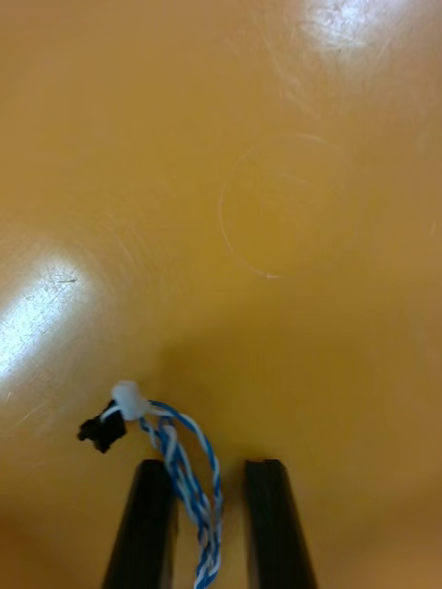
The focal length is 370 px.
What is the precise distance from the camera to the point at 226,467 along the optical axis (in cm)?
10.3

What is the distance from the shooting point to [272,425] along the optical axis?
0.324 ft

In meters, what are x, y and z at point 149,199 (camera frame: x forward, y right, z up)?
(0.086, -0.015, 0.022)

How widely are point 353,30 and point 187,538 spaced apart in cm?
13.9

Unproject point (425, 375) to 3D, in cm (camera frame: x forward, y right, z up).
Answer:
(9.2, 5.5, -2.1)

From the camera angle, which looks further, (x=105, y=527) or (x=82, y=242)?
(x=105, y=527)

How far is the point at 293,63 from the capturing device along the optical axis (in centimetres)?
7.7

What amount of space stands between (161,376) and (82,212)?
1.83 inches

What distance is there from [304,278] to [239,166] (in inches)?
1.20

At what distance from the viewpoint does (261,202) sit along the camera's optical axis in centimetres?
8.4

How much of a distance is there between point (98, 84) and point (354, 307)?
3.11 inches

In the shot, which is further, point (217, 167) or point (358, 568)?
point (358, 568)

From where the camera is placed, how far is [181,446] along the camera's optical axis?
0.102 meters

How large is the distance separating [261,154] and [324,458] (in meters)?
0.082

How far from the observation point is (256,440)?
100mm

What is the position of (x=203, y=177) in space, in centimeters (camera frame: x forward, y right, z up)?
(8.4, -0.2, 2.7)

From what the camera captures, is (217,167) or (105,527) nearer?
(217,167)

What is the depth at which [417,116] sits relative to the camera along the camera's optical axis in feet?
0.255

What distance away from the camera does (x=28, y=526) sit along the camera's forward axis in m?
0.114

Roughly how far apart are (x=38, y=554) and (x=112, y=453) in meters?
0.049

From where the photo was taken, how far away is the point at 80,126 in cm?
8.3
